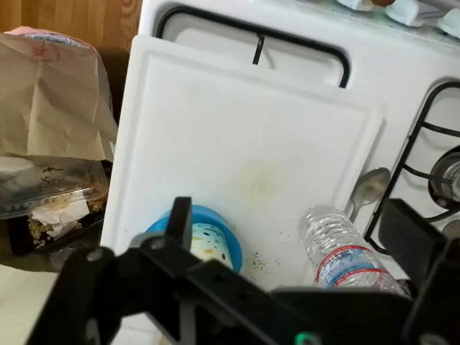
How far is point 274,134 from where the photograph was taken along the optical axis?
40.5cm

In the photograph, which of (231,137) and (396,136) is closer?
(231,137)

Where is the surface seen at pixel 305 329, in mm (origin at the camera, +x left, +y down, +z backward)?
(-15, 32, -72)

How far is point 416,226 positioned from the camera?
0.13m

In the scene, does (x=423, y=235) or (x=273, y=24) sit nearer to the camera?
(x=423, y=235)

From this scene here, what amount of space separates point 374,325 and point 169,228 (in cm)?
7.2

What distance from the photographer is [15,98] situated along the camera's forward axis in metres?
0.55

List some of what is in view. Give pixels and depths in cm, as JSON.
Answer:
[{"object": "cup", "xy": [211, 243], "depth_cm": 37.5}, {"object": "paper bag", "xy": [33, 100], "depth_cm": 56.2}]

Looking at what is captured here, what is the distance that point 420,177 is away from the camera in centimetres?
47.7

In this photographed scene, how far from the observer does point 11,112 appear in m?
0.53

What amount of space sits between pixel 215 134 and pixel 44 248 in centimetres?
44.4

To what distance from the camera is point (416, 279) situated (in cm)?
13.2

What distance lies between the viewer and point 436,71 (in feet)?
1.42

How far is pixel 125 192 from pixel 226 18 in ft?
0.77

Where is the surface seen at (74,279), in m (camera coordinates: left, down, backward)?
(0.043, 0.029, -0.095)

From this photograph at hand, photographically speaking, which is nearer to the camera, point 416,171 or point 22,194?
point 416,171

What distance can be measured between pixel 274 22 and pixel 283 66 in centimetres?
5.7

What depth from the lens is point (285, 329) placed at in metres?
0.07
